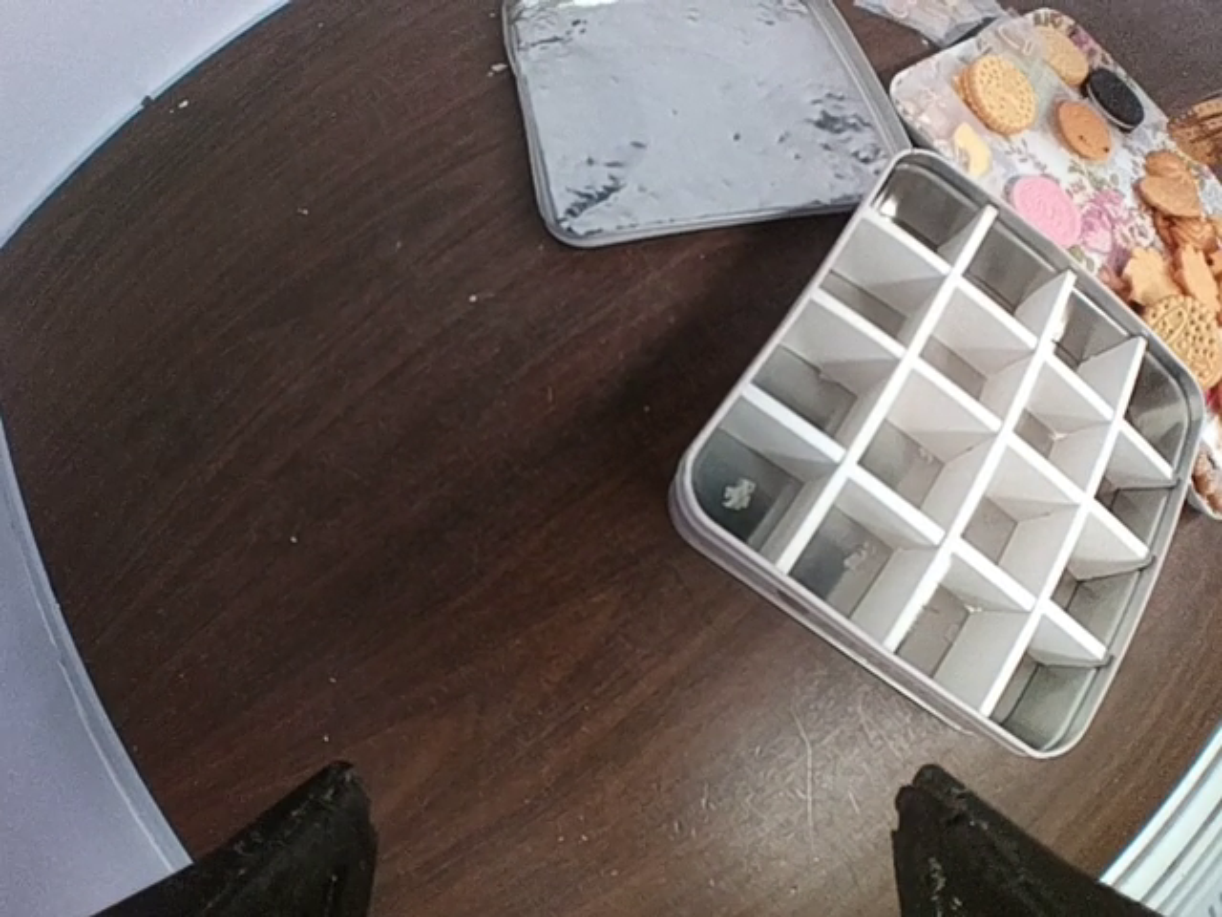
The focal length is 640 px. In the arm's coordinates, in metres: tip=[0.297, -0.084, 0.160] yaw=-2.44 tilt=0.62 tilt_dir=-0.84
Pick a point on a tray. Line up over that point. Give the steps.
Tray: pixel (1012, 533)
Spot straight below the gripper: (641, 690)
Gap right in the image ≈ 0.160 m
Gap up in the image ≈ 0.060 m
Image right, in the arm's axes = (cos(yaw), sin(yaw)) = (cos(-2.44), sin(-2.44)) = (-0.764, -0.645)
Image up, in the arm's axes = (-sin(yaw), cos(yaw)) = (0.645, -0.764)
Move = gap right × image right + gap up × image up = 0.160 × (-0.764, -0.645) + 0.060 × (0.645, -0.764) = (-0.084, -0.149) m
New position = tip + move = (0.297, -0.084) + (-0.084, -0.149) = (0.213, -0.233) m
Length of the move = √((-0.084)² + (-0.149)²) = 0.171 m
Lined up to begin with (within 0.02 m)? 0.171 ≥ 0.02, so no
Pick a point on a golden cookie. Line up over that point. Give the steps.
Golden cookie: pixel (999, 90)
Spot straight below the gripper: (641, 690)
Gap right in the image ≈ 0.197 m
Gap up in the image ≈ 0.296 m
Image right, in the arm's axes = (cos(yaw), sin(yaw)) = (cos(-2.44), sin(-2.44)) = (-0.764, -0.645)
Image up, in the arm's axes = (-sin(yaw), cos(yaw)) = (0.645, -0.764)
Move = gap right × image right + gap up × image up = 0.197 × (-0.764, -0.645) + 0.296 × (0.645, -0.764) = (0.040, -0.353) m
New position = tip + move = (0.297, -0.084) + (0.040, -0.353) = (0.337, -0.437) m
Length of the move = √(0.040² + (-0.353)²) = 0.355 m
Lined up to begin with (within 0.02 m)? 0.355 ≥ 0.02, so no
